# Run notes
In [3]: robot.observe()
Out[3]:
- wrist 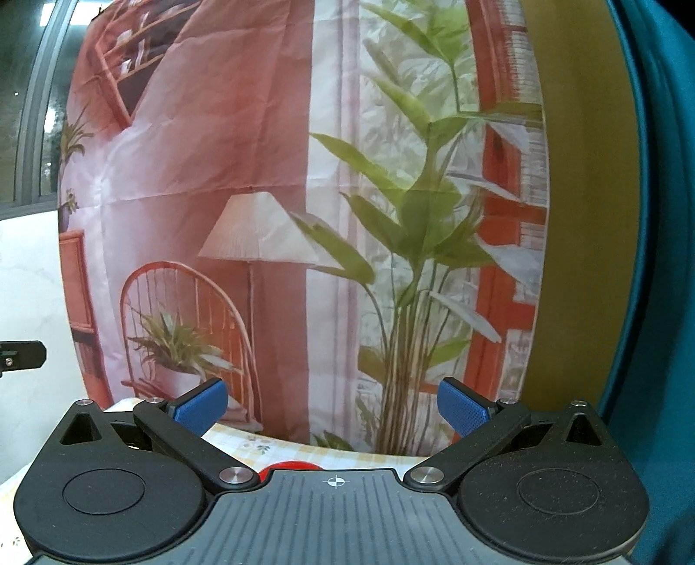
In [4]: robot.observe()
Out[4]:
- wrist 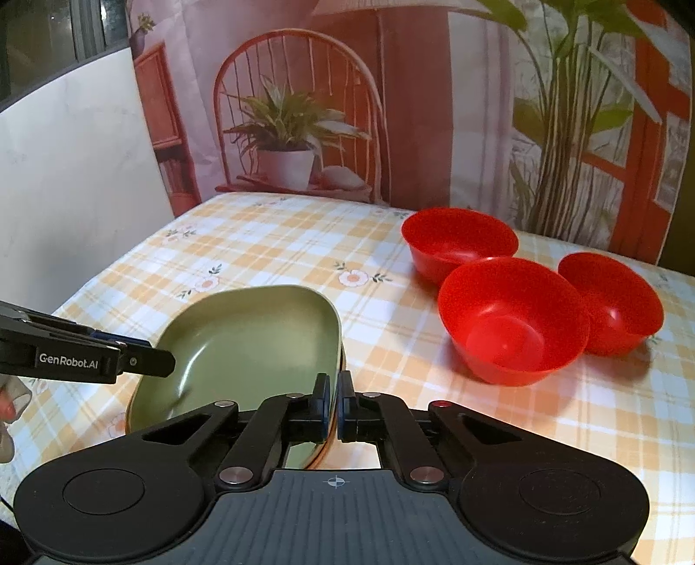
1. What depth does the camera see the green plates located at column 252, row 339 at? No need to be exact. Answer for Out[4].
8 inches.
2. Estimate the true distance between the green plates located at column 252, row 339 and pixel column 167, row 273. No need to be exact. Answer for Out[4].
10 inches.
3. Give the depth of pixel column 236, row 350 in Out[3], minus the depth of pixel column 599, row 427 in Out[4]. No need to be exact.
18 inches.
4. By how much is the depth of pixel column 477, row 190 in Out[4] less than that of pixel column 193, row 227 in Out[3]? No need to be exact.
4 inches.
